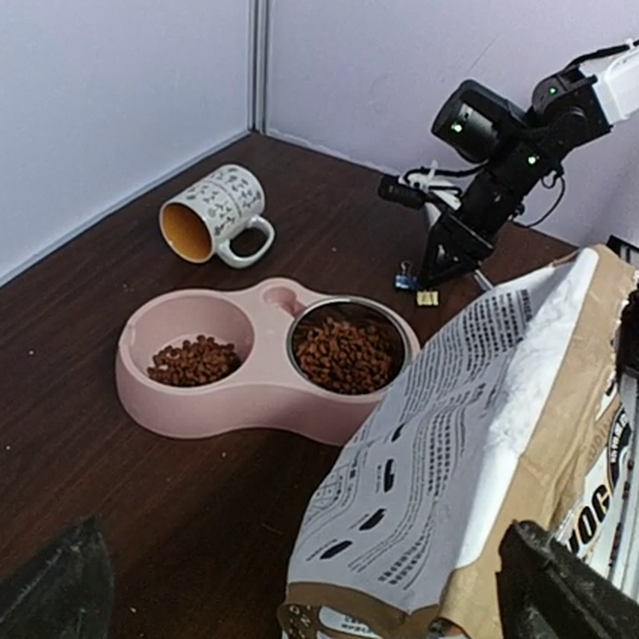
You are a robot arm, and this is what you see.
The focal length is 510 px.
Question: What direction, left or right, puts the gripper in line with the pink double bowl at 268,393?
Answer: Left.

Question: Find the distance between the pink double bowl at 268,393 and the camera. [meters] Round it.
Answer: Around 0.44 m.

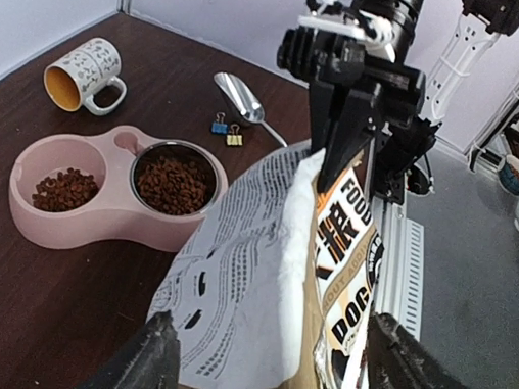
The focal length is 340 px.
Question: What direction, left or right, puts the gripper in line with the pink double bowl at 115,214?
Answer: Left.

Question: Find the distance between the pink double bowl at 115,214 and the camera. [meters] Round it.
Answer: Around 0.37 m.

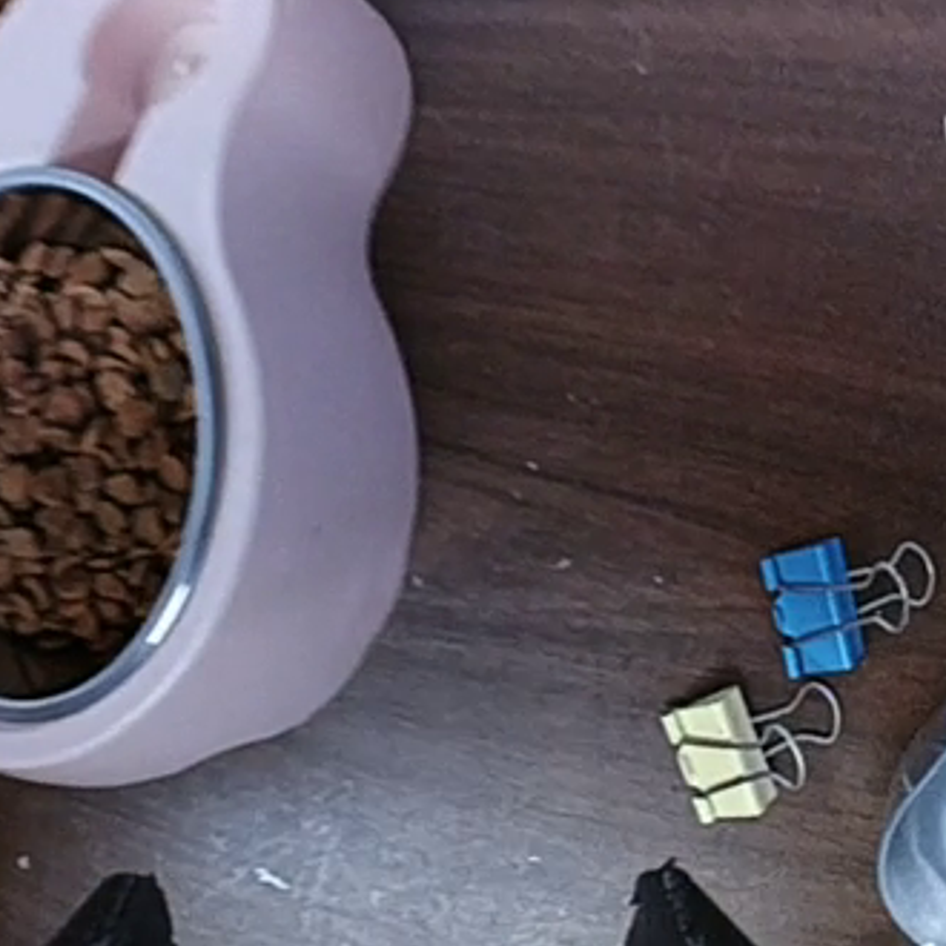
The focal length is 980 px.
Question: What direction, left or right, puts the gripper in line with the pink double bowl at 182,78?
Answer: Left.

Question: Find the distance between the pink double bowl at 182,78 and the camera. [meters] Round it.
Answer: Around 0.19 m.

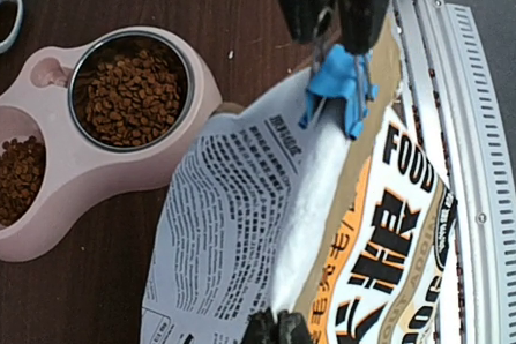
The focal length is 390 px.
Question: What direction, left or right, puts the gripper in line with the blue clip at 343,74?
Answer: Right.

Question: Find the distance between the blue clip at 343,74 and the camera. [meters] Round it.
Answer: Around 0.10 m.

